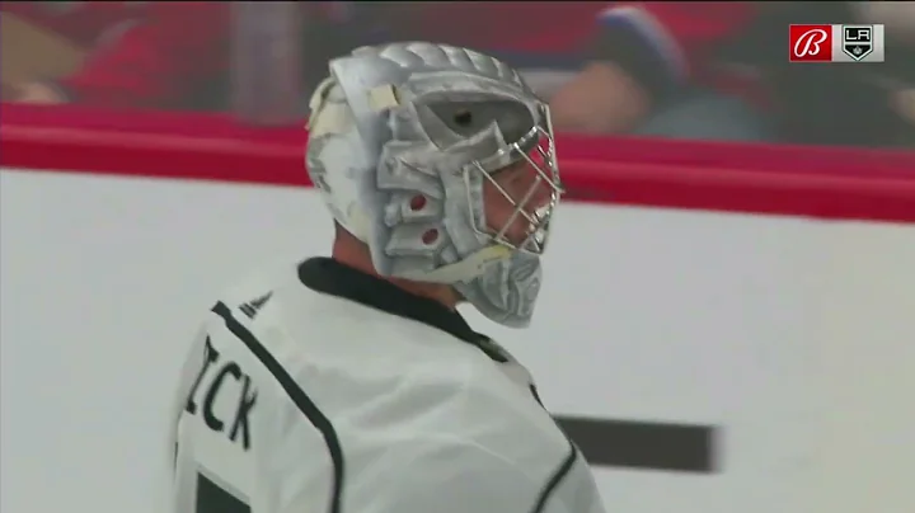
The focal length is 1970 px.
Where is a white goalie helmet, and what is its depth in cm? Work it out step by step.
Location: (436, 169)
Endpoints: (352, 52), (533, 309)
Apparent size = √((533 − 352)² + (309 − 52)²) = 314 px
Actual size ≈ 32.0 cm
Depth = focal length × actual size ÷ apparent size = 1970 × 32.0 ÷ 314 = 200.8 cm
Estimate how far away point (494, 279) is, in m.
2.103
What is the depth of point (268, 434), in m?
1.982
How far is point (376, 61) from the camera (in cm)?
202.8
